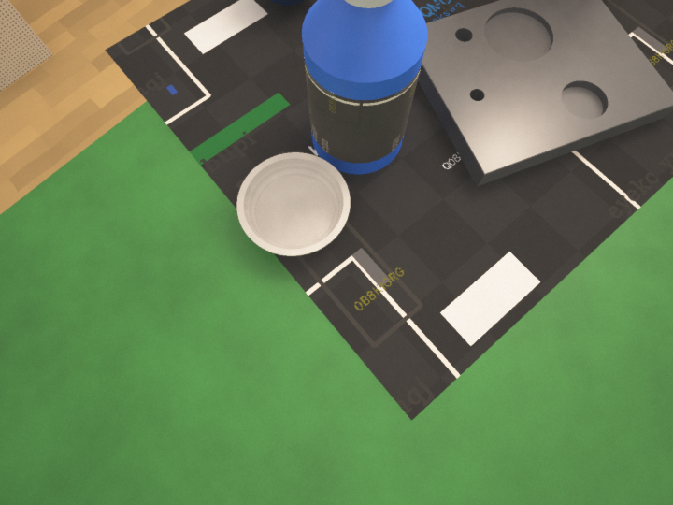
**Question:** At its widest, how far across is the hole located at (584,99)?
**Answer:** 3.2 centimeters.

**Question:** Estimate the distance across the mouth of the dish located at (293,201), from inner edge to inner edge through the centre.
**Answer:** 6.4 centimeters.

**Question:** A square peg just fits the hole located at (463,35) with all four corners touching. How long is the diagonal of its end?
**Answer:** 1.3 centimeters.

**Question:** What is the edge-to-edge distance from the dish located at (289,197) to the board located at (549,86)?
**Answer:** 8.7 centimeters.

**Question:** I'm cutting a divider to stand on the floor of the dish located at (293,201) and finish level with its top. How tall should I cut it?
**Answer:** 1.3 centimeters.

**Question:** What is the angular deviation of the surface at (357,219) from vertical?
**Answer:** 90°.

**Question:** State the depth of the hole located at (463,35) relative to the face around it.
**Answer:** 1.0 centimeters.

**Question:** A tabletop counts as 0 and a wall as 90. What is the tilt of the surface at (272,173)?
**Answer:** 61°.

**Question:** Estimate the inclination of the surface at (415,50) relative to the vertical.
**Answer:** 37°.

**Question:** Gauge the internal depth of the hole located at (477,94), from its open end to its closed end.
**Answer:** 1.0 centimeters.

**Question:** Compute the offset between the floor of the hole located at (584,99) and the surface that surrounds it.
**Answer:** 0.6 centimeters.

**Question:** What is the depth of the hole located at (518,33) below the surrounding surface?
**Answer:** 0.4 centimeters.

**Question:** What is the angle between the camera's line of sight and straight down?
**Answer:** 19°.

